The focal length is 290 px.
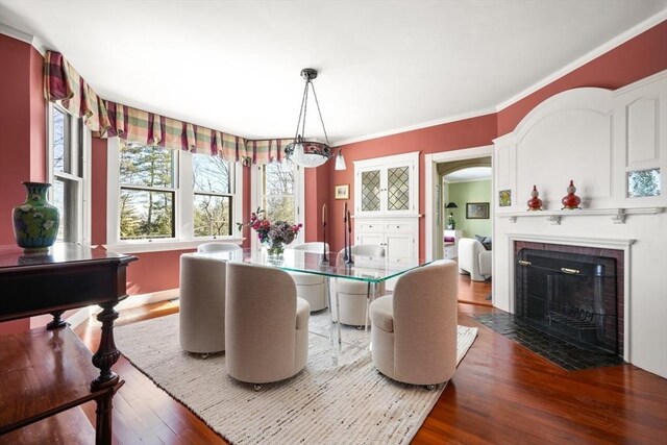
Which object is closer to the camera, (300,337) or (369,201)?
(300,337)

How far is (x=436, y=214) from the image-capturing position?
14.1 feet

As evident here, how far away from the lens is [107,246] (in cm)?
359

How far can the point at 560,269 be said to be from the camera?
285cm

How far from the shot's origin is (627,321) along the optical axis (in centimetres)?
230

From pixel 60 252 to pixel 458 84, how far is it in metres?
3.48

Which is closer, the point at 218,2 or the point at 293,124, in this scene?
the point at 218,2

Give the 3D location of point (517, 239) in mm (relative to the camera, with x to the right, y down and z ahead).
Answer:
(2083, 189, 3322)

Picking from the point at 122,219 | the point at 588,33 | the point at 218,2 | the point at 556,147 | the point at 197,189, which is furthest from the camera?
the point at 197,189

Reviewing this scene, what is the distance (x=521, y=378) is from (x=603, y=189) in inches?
67.6

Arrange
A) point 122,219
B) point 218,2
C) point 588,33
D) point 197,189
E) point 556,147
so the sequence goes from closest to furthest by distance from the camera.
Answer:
1. point 218,2
2. point 588,33
3. point 556,147
4. point 122,219
5. point 197,189

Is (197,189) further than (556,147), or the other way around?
(197,189)

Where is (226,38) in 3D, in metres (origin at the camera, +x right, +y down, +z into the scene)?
(-0.83, -1.43, 2.27)

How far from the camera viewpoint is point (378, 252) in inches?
131

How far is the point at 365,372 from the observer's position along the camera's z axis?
2.16m

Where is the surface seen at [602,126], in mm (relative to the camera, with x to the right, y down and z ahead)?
(2274, -809, 2477)

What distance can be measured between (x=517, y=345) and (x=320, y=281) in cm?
201

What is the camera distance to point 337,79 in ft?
9.67

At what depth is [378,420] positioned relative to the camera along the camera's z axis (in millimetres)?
1646

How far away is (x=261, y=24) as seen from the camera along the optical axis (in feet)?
6.98

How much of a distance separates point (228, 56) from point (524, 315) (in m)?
3.98

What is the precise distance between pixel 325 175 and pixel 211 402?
13.2 ft

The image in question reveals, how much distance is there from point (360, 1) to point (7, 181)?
109 inches
